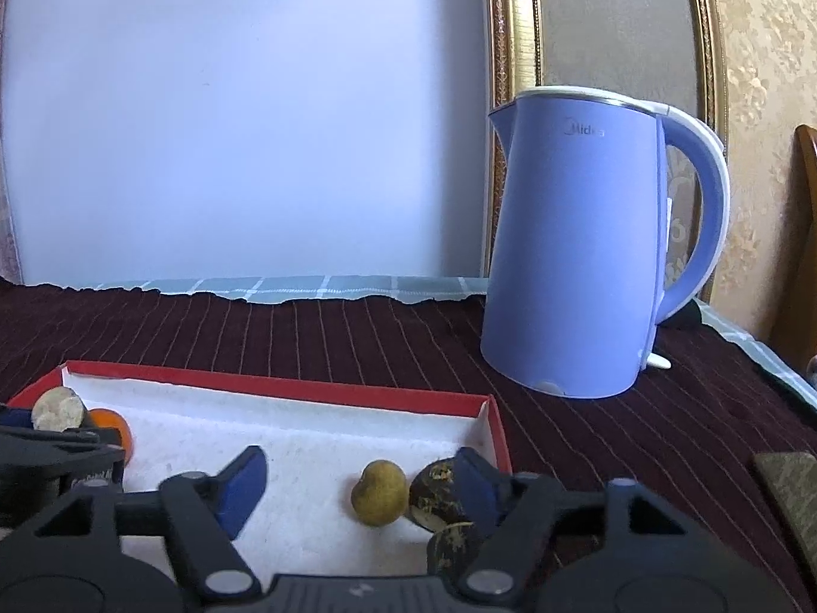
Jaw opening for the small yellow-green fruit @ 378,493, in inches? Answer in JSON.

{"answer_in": 1.1}

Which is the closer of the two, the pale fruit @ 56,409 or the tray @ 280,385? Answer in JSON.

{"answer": "pale fruit"}

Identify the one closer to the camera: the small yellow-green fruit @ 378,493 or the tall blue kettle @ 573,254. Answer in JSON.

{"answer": "small yellow-green fruit"}

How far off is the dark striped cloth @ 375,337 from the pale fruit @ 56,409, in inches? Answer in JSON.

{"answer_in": 11.4}

